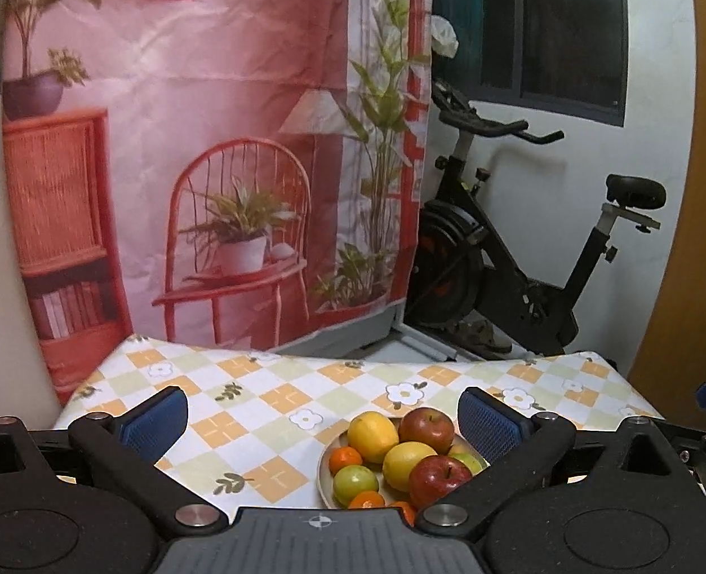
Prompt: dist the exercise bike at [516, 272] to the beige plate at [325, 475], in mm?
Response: 1039 mm

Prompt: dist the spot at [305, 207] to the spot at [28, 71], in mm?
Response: 775 mm

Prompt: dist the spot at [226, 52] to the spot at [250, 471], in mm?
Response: 827 mm

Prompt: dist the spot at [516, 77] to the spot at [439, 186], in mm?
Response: 649 mm

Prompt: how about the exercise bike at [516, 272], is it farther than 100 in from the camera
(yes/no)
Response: No

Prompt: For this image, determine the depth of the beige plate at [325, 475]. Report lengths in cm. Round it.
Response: 43 cm

